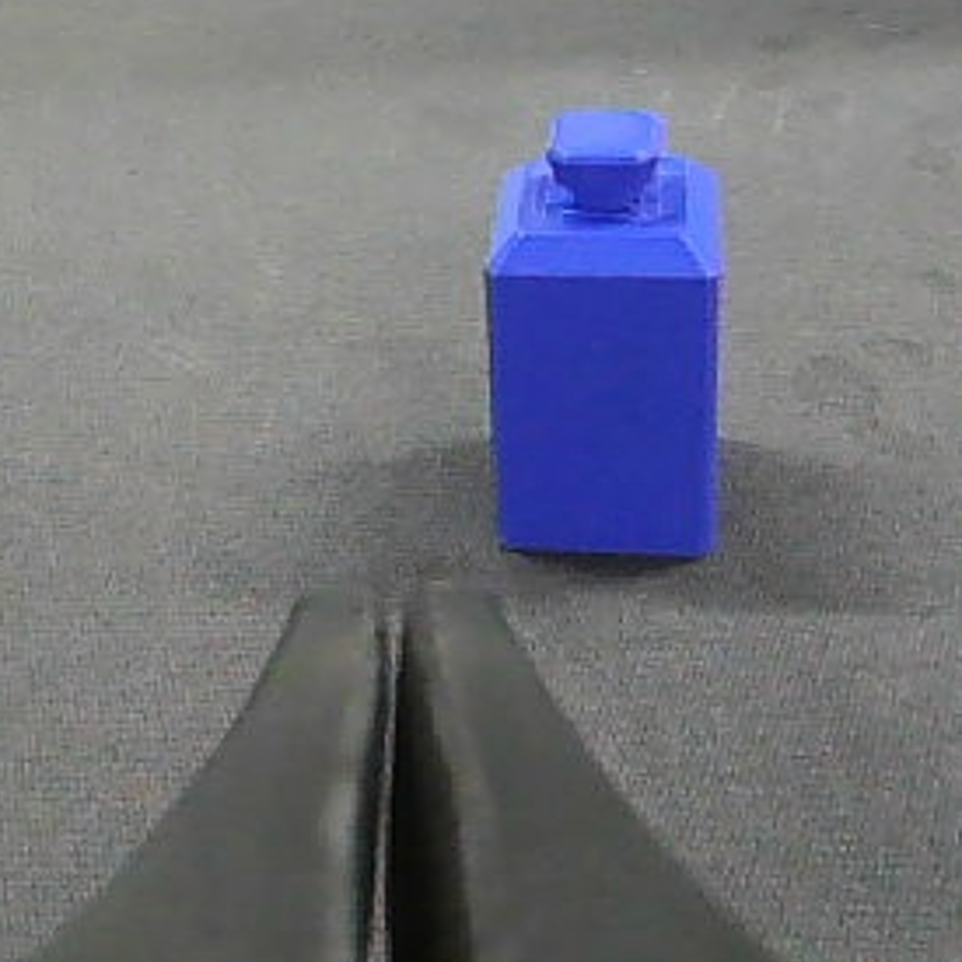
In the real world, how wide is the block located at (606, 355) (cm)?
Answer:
4.5 centimetres
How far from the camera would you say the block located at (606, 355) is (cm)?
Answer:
34.0 centimetres
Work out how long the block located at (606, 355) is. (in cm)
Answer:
9.3 centimetres
